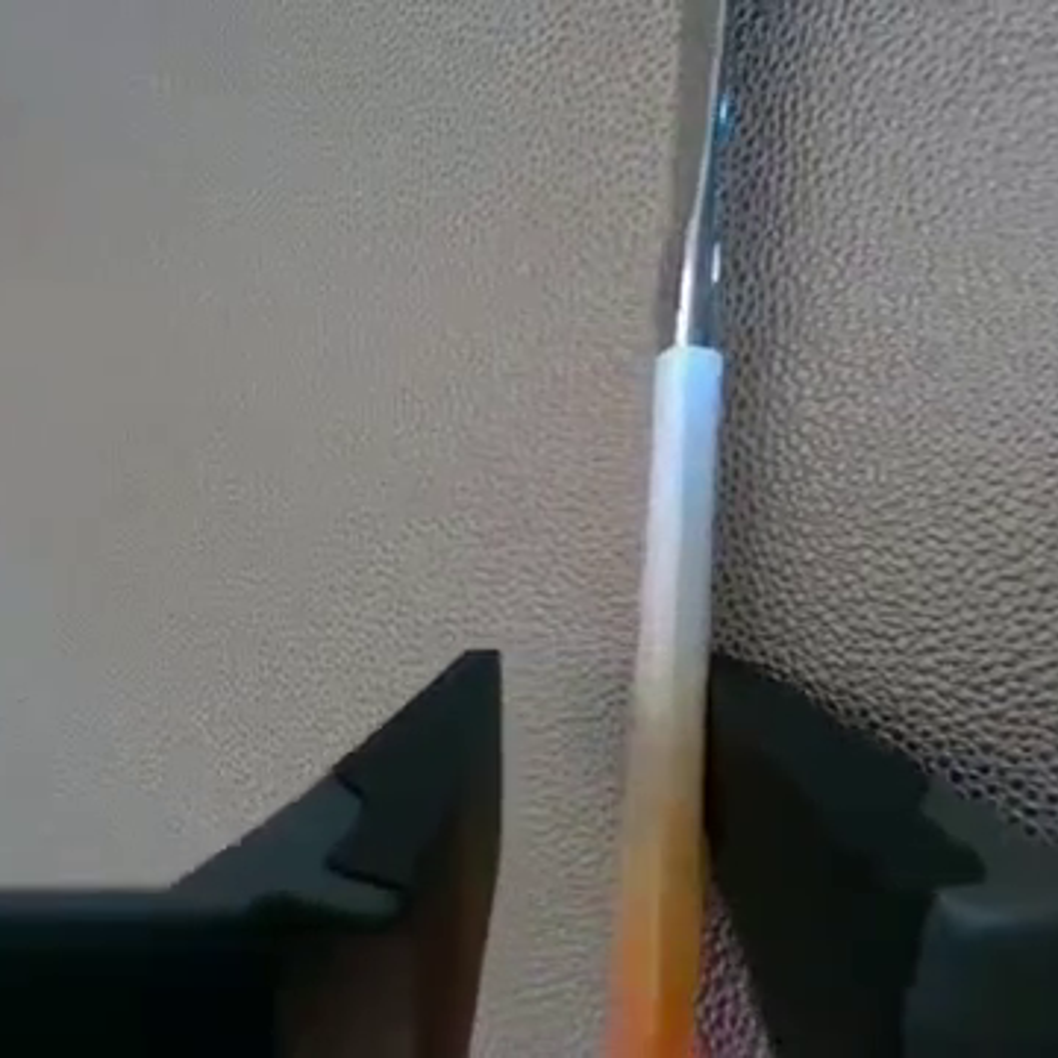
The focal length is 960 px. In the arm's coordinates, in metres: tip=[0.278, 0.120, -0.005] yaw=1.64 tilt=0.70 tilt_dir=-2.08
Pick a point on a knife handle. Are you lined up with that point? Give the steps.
Knife handle: at (662, 739)
Where the gripper would land, going straight down: (646, 680)
Offset right in the picture: about 0.010 m
Offset up in the picture: about -0.003 m
Picture right, in the arm's axes = (cos(yaw), sin(yaw)) = (cos(1.64), sin(1.64)) = (-0.069, 0.998)
Picture up, in the arm's axes = (-sin(yaw), cos(yaw)) = (-0.998, -0.069)
Move = offset right * picture right + offset up * picture up = 0.010 * (-0.069, 0.998) + (-0.003) * (-0.998, -0.069) = (0.002, 0.010) m
New position = tip + move = (0.278, 0.120) + (0.002, 0.010) = (0.280, 0.130) m
Distance to move = sqrt(0.002^2 + 0.010^2) = 0.010 m
Lined up (within 0.02 m)? 0.010 < 0.02, so yes
